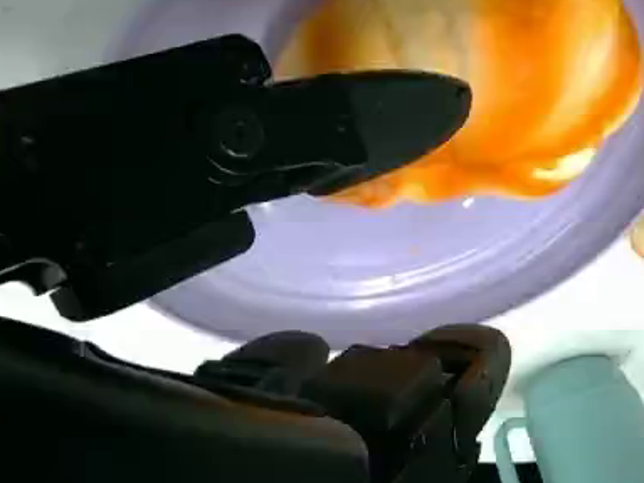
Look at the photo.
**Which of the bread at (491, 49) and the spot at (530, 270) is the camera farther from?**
Probably the spot at (530, 270).

